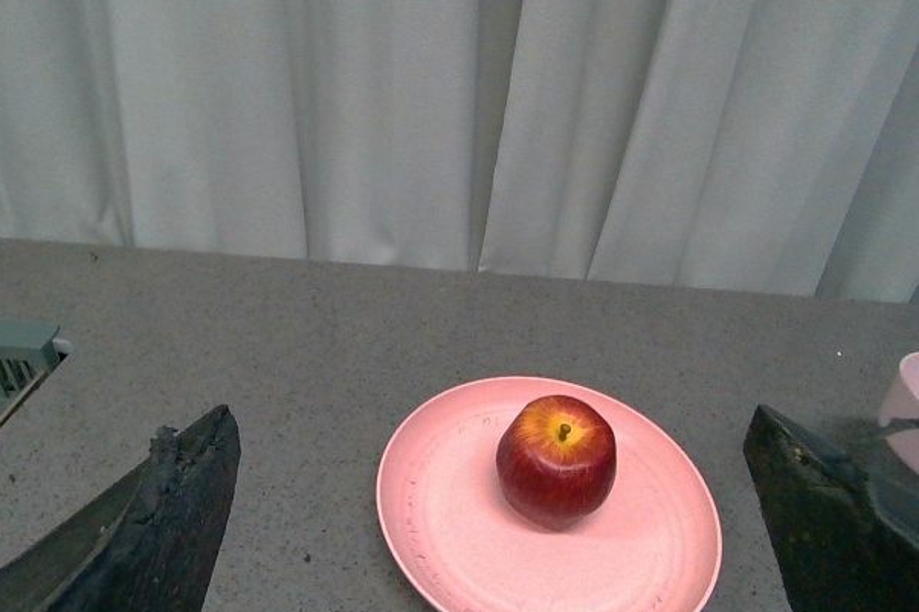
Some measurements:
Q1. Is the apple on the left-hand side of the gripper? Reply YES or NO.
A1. NO

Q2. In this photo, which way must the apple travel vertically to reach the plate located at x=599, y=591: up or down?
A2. down

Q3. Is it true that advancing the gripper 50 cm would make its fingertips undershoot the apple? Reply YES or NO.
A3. NO

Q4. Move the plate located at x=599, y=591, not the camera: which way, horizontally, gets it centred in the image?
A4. left

